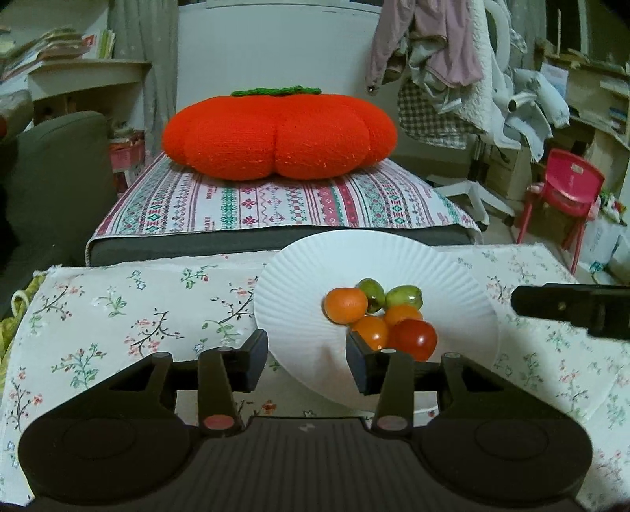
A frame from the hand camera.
<question>Give the pixel coordinates of any flowered tablecloth. Write "n/a" for anything that's not in the picture.</question>
<answer>(118, 315)</answer>
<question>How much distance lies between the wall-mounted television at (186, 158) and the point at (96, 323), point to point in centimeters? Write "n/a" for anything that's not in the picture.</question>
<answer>n/a</answer>
<question>Say the depth of the point at (129, 49). [centimeters]</question>
<answer>108.1 cm</answer>
<question>Say the depth of the point at (119, 392). [centimeters]</question>
<answer>6.5 cm</answer>
<question>Where in the image can you see a white plate? Write "n/a" for anything that's not in the picture.</question>
<answer>(299, 272)</answer>
